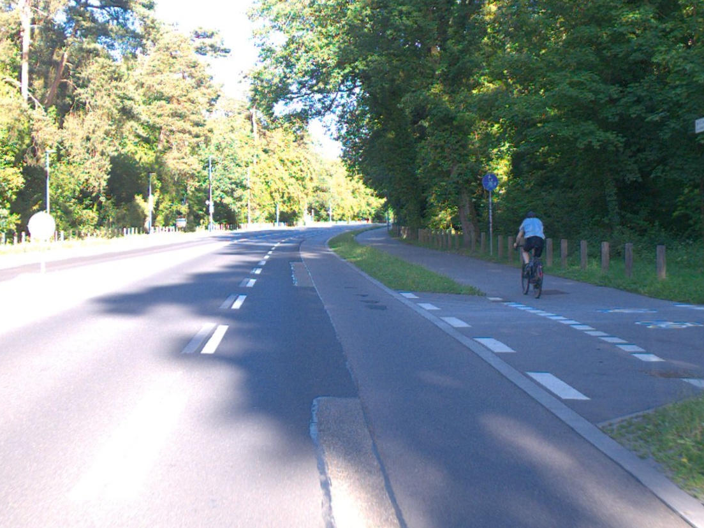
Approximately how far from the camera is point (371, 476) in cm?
627

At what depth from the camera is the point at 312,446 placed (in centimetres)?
706

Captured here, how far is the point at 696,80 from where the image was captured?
77.6 feet

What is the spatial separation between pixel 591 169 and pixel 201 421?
2690cm

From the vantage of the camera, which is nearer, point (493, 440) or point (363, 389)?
point (493, 440)

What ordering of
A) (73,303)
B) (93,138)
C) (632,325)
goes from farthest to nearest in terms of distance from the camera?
(93,138) → (73,303) → (632,325)

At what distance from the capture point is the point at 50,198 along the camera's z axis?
211 ft

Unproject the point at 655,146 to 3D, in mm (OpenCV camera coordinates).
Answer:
(8889, -3290, 30331)

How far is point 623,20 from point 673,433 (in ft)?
76.8

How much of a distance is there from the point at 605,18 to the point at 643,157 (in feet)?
13.2

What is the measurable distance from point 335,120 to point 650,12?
36161mm

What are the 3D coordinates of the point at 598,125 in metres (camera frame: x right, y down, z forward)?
(7.25, -3.88, 30.35)

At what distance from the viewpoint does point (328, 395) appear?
912 cm

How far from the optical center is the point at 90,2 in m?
66.2

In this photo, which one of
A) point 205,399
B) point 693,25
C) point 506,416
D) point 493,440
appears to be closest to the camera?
point 493,440

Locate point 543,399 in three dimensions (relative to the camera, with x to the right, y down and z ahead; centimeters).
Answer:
(165, 111, 899)

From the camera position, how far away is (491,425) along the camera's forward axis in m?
7.98

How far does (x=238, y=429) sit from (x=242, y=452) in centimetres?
77

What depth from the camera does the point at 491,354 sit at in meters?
11.7

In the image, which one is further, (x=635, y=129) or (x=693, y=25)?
(x=635, y=129)

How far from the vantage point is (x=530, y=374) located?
10.4 metres

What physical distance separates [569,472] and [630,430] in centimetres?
148

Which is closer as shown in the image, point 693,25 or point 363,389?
point 363,389
